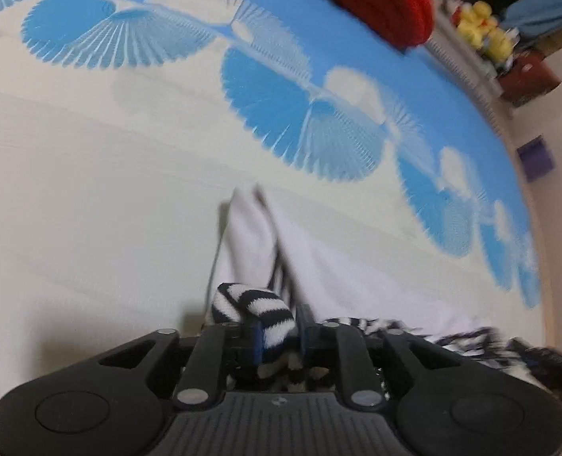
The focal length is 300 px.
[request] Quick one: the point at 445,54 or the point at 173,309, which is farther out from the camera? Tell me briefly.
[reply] The point at 445,54 lies farther out.
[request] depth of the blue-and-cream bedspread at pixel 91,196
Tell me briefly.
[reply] Maybe 19.3 cm.
